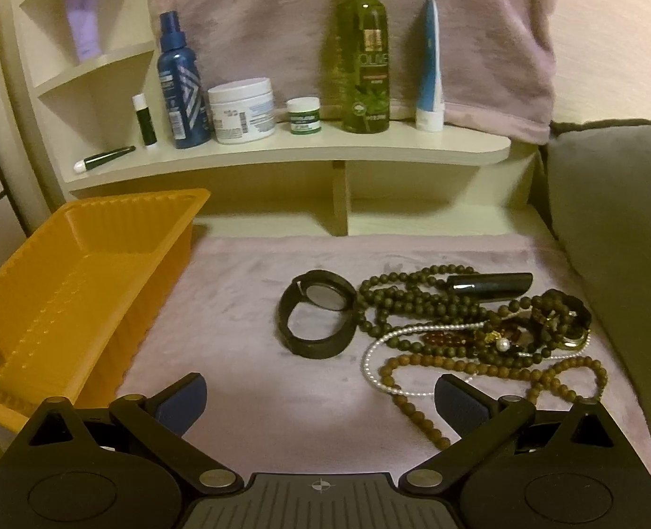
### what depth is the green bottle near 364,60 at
10.5in.

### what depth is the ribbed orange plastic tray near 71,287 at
12.5in.

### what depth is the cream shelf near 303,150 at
11.5in.

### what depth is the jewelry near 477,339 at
8.5in.

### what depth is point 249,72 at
12.6in.

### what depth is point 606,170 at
8.8in.

